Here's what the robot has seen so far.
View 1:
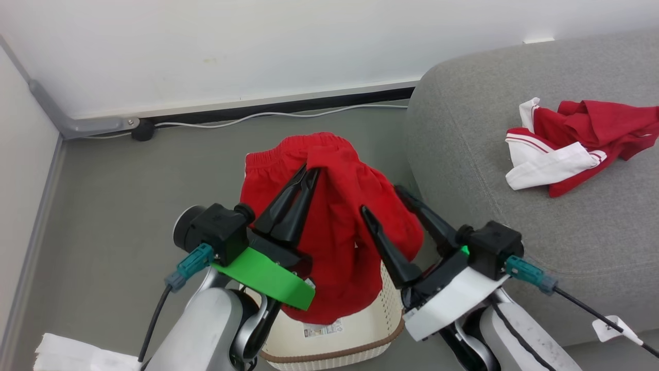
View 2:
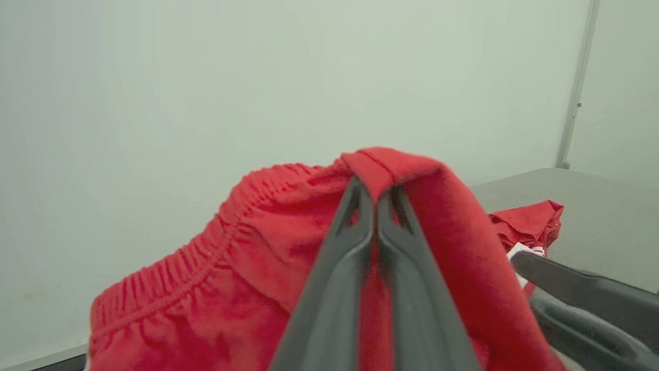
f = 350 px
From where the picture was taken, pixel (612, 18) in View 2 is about 43.8 inches away.
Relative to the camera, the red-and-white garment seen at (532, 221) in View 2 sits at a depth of 18.4 inches.
